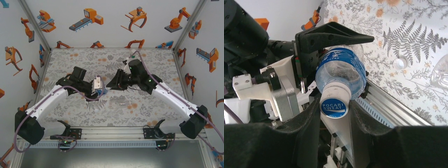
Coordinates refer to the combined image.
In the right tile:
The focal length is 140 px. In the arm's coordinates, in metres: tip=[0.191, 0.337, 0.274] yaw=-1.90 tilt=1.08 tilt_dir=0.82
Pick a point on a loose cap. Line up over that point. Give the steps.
Loose cap: at (400, 63)
Going straight down, the gripper lands at: (351, 95)
Gap right in the image ≈ -0.105 m, after correcting for the viewing angle (in raw pixels, the point is right of the landing spot)
Gap up in the image ≈ -0.036 m, after correcting for the viewing angle (in raw pixels, the point is above the landing spot)
Image right, in the arm's axes = (cos(yaw), sin(yaw)) = (cos(-1.90), sin(-1.90)) = (-0.323, -0.946)
Image up, in the arm's axes = (-sin(yaw), cos(yaw)) = (0.946, -0.323)
Move = gap right * image right + gap up * image up = -0.105 * (-0.323, -0.946) + (-0.036) * (0.946, -0.323) = (0.000, 0.111) m
Target = tip + move = (0.191, 0.337) + (0.000, 0.111) = (0.191, 0.448) m
Length of the move = sqrt(0.000^2 + 0.111^2) = 0.111 m
Already lined up (within 0.02 m)? 0.111 >= 0.02, so no
